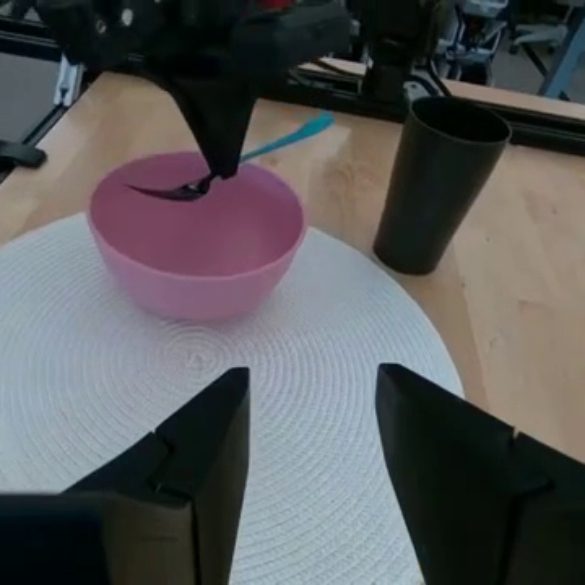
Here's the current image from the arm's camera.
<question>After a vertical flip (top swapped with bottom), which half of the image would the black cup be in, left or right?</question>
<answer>right</answer>
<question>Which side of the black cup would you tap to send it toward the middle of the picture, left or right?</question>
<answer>right</answer>
